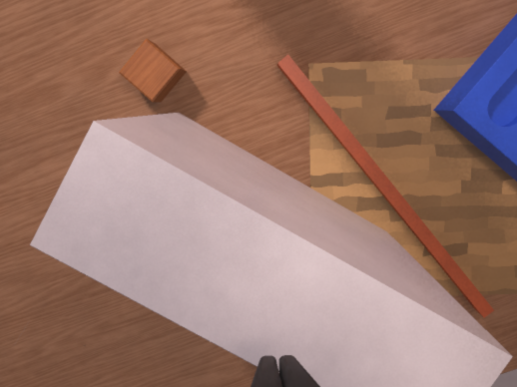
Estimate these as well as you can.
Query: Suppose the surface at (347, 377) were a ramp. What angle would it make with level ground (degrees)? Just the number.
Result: 0
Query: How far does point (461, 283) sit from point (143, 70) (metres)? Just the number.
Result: 0.31
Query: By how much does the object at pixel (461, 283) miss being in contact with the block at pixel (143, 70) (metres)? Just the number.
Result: 0.07
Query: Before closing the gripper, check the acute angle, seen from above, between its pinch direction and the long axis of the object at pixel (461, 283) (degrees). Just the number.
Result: 51
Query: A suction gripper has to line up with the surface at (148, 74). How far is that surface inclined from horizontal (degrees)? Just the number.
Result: 0
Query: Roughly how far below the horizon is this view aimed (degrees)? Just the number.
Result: 79
